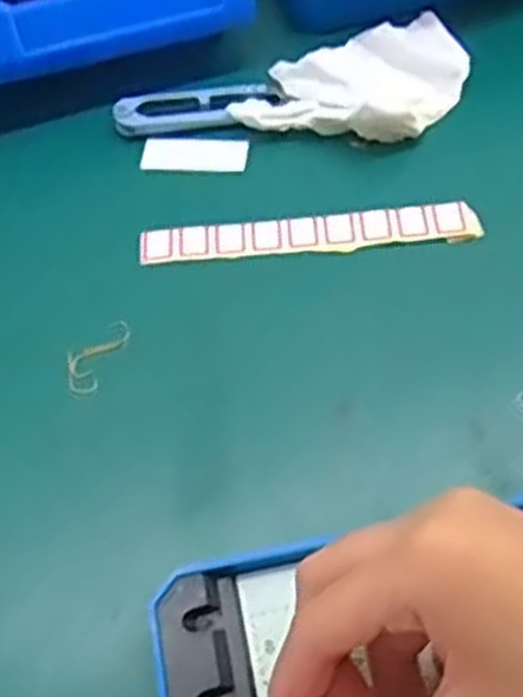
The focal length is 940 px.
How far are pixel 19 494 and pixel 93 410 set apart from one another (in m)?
0.041

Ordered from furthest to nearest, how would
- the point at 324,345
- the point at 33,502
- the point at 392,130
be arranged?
the point at 392,130 > the point at 324,345 > the point at 33,502

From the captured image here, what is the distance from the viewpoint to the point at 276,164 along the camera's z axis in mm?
425

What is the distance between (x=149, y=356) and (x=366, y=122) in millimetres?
141

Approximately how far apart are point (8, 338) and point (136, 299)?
0.052 metres

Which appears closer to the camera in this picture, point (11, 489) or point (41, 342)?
point (11, 489)

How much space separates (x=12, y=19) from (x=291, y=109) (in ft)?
0.413

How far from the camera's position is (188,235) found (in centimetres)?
39.7

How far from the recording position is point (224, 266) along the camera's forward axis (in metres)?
0.387

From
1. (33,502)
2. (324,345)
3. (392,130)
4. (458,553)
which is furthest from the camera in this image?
(392,130)

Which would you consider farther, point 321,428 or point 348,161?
point 348,161

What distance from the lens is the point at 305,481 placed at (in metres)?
0.327

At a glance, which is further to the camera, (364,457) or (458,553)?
(364,457)

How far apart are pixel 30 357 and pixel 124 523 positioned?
0.272 ft

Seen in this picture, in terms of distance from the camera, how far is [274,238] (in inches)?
15.53

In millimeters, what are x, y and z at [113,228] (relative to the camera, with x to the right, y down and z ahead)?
(-62, -50, 404)

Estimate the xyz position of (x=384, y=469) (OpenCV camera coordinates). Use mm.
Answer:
(44, 43, 332)

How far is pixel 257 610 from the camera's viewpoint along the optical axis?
0.977ft

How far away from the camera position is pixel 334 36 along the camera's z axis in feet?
1.576

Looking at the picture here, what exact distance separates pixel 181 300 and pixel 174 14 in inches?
5.56

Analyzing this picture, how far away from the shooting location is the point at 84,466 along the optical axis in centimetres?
33.6

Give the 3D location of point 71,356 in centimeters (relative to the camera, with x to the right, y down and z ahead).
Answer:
(-7.3, 0.3, 36.5)

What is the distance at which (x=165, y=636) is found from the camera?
28.8cm
